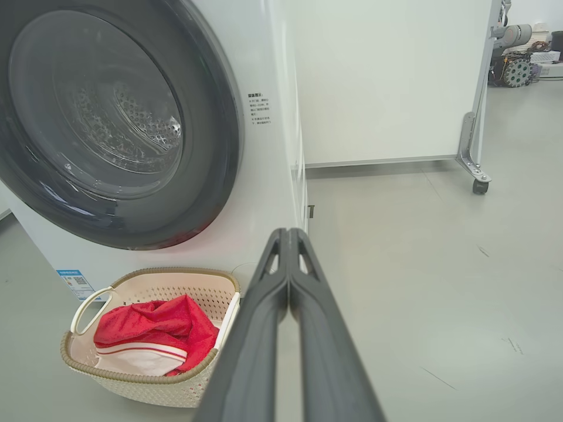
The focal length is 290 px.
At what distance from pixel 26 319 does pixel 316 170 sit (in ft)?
3.72

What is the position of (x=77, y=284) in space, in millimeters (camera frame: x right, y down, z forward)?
(-503, 180, 675)

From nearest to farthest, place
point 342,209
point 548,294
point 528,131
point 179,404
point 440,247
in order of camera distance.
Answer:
1. point 179,404
2. point 548,294
3. point 440,247
4. point 342,209
5. point 528,131

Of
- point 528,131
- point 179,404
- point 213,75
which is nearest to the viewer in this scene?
point 213,75

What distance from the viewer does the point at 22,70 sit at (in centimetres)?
45.0

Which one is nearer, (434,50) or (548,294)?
(548,294)

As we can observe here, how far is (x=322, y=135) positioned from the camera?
108.1 cm

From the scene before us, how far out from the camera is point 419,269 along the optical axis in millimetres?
708

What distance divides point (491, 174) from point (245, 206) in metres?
1.02

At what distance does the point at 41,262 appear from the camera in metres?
0.95

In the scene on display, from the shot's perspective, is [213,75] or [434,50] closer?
[213,75]

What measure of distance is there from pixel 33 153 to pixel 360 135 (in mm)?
938

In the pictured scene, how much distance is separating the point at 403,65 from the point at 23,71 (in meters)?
0.97

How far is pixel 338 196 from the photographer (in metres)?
1.09

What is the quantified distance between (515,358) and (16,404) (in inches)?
37.90

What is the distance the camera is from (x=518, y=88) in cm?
213.5

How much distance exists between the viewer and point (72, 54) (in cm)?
44.2

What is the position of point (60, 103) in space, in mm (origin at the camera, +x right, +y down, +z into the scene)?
(-380, -186, 490)

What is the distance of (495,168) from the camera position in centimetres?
110.9

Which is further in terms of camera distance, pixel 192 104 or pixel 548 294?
pixel 548 294

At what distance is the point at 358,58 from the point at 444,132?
39.7 centimetres

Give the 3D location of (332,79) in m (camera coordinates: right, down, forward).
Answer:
(0.169, -0.436, 0.984)

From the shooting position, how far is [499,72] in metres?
2.19
